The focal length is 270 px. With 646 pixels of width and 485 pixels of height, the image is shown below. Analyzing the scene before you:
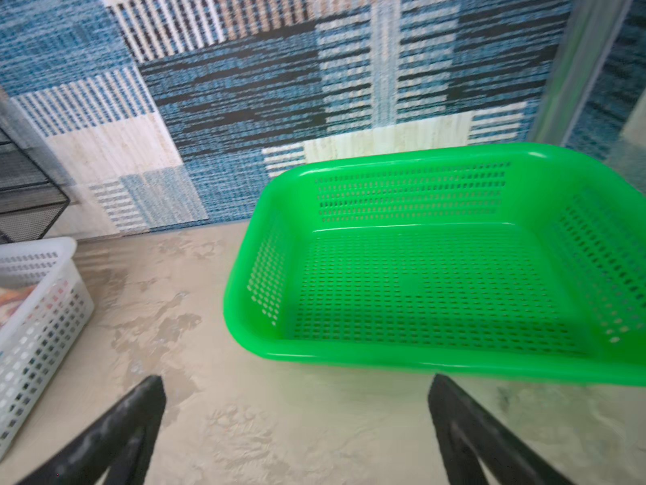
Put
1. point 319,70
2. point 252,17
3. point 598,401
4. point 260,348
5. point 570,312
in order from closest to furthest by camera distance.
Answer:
point 260,348 < point 598,401 < point 570,312 < point 252,17 < point 319,70

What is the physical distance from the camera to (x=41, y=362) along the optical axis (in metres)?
0.301

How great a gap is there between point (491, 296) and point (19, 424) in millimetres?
557

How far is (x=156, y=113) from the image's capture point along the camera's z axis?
0.396 meters

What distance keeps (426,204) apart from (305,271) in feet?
0.619

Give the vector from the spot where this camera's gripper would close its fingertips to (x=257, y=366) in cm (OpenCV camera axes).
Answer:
(-6.5, 8.2, 21.1)

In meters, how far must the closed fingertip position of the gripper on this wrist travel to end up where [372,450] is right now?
0.201

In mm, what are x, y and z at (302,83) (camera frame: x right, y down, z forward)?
(-31, -211, 385)

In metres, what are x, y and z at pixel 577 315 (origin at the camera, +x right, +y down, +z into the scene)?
(0.253, 0.068, 0.300)

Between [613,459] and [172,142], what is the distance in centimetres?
59.4

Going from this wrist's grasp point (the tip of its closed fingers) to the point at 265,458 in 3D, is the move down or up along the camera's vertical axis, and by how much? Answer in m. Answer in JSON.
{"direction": "down", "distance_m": 0.136}

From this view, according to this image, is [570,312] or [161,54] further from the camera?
[161,54]

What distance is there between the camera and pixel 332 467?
240 millimetres

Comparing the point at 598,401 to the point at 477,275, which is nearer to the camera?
the point at 598,401

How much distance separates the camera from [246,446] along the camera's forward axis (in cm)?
25.5

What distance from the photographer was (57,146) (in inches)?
16.41

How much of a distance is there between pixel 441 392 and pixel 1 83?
24.72 inches

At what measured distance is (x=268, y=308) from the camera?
0.302 m

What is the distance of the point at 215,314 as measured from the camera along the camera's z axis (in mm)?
359

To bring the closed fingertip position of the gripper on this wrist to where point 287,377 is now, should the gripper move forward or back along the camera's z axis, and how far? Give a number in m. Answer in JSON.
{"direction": "forward", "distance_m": 0.199}

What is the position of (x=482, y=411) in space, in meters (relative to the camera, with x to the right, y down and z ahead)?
(0.044, 0.044, 0.081)

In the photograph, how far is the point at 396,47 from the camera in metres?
0.363

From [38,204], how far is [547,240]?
2.682ft

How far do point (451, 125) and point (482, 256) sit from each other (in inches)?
7.73

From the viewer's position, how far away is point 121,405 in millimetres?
72

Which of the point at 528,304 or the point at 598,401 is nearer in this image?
the point at 598,401

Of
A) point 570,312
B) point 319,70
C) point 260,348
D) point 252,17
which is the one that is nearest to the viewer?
point 260,348
